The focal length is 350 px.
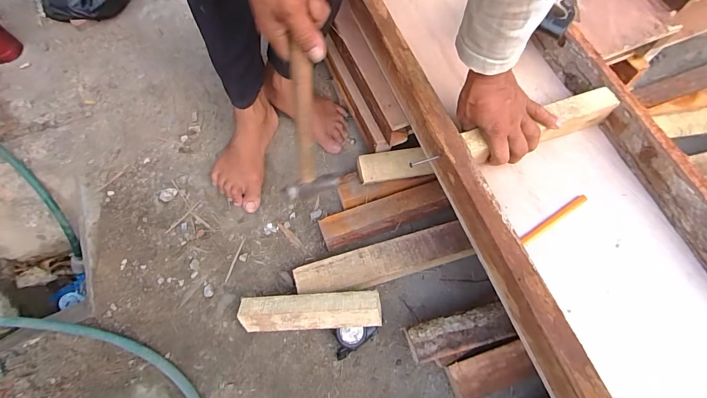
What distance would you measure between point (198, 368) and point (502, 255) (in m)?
0.519

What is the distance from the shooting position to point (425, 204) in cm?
67.3

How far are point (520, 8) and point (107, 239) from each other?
0.764m

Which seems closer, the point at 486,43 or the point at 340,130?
the point at 486,43

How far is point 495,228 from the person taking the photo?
0.448 meters

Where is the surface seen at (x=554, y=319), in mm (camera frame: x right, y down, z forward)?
(232, 139, 404)

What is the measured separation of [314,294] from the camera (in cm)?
57.9

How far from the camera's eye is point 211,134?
0.761 meters

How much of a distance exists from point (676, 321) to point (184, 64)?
3.386ft

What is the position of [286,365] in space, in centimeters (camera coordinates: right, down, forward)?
(-11.6, 28.9, 60.5)

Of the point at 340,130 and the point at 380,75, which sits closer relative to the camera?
the point at 380,75

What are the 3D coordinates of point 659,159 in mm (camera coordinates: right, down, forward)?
(428, -56, 488)

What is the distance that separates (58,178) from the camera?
0.716 meters

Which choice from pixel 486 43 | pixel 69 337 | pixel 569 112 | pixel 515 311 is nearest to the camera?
pixel 486 43

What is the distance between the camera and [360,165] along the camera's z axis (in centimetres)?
68.7

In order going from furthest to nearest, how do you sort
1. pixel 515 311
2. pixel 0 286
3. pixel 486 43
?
pixel 0 286 → pixel 515 311 → pixel 486 43

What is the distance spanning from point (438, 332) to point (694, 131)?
693 millimetres

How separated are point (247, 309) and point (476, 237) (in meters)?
0.382

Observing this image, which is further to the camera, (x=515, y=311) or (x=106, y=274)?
(x=106, y=274)

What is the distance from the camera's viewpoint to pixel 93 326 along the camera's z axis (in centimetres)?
60.5

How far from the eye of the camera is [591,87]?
21.90 inches

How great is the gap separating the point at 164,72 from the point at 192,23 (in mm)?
173

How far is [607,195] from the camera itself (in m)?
0.520
